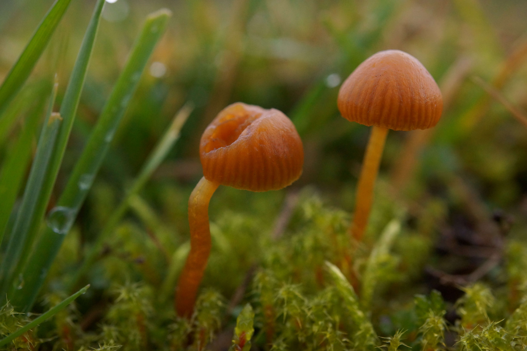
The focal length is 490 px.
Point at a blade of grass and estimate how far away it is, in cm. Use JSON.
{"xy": [90, 158], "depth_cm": 6.2}
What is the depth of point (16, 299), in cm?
5.8
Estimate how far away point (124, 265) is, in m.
0.07
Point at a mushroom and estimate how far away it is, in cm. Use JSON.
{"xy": [236, 166], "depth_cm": 5.4}
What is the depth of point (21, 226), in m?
0.06
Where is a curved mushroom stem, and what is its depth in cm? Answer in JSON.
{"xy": [196, 247], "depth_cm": 6.1}
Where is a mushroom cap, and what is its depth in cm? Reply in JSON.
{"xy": [391, 93], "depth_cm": 5.5}
